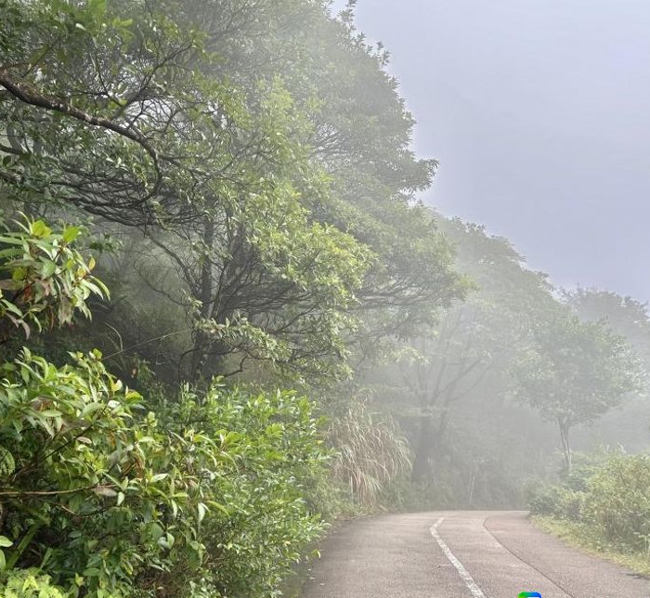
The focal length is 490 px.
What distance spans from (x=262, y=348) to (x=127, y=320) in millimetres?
2969

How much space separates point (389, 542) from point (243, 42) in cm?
1106

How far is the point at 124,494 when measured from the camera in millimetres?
2735

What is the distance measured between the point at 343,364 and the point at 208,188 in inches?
172

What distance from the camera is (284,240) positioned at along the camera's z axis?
25.0 feet

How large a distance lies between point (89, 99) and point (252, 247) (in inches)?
142

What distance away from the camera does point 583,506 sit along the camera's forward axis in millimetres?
14740

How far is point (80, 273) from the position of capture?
8.34 feet

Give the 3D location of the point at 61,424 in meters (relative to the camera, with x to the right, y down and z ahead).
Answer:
(-1.31, 0.62, 2.46)

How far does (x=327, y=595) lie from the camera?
6.38 meters

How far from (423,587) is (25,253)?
21.6 feet

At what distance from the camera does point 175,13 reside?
27.3 ft

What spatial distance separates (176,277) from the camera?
12.0 m

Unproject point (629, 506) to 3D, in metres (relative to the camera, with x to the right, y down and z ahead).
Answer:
(7.10, 4.84, 11.74)

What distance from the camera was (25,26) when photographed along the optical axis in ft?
14.1

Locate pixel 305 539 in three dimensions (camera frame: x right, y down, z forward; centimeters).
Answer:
(-19, 234, 489)

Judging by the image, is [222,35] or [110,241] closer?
[110,241]

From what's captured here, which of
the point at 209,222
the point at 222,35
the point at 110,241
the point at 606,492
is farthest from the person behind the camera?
the point at 606,492

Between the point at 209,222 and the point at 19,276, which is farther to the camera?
the point at 209,222

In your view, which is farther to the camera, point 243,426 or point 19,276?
point 243,426

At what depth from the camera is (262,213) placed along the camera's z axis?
719 centimetres

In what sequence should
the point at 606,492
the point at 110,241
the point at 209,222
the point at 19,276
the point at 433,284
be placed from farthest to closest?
the point at 433,284
the point at 606,492
the point at 209,222
the point at 110,241
the point at 19,276

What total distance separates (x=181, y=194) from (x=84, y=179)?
1619mm
